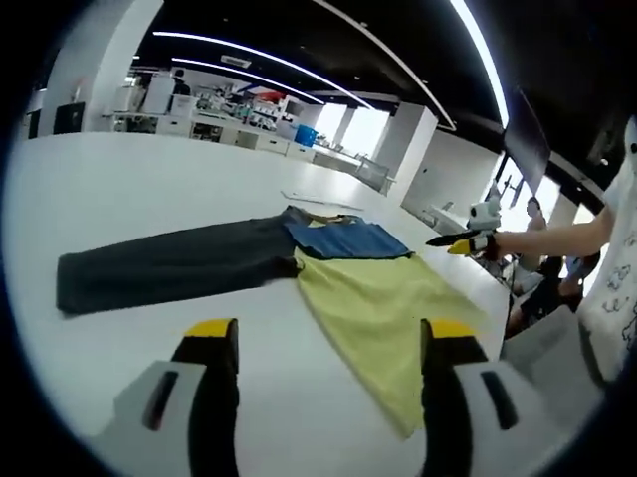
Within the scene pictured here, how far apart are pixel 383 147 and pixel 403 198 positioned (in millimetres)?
1360

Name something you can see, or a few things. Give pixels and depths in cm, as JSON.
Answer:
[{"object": "garment", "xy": [303, 260], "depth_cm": 27.3}]

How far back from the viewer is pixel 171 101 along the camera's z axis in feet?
4.408

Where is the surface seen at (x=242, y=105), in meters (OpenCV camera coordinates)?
(-2.455, -3.627, 4.856)

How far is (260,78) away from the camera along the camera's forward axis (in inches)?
188.60

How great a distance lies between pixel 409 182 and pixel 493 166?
2257 millimetres

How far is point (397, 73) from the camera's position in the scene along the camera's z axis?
3065 mm

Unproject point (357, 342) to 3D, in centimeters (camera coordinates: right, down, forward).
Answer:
(3.2, 11.7, 19.7)

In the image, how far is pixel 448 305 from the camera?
0.331 metres

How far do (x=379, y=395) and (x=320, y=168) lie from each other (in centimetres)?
114.5

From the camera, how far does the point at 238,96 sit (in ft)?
15.578

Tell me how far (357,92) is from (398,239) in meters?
5.982

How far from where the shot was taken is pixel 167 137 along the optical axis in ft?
2.098

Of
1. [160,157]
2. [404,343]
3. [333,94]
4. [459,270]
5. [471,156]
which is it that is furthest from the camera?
[333,94]

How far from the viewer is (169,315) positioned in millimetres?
135

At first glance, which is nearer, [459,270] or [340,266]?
[340,266]

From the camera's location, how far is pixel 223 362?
0.068 m

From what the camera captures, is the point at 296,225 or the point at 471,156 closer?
the point at 296,225
